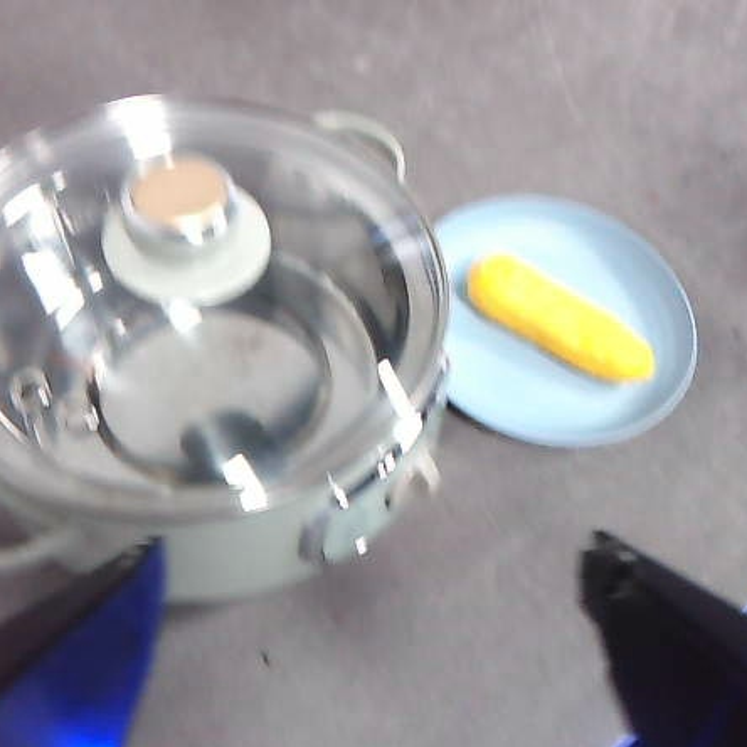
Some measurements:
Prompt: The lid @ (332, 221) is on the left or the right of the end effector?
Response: Going by the photo, left.

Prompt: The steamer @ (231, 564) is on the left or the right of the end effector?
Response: Going by the photo, left.

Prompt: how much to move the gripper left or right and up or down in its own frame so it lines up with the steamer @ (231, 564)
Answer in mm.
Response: Move the gripper 66mm to the left and 118mm down.

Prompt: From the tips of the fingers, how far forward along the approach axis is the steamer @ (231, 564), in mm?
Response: Estimated 185mm.

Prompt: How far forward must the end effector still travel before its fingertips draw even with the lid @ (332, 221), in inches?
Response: I'd say 12in.

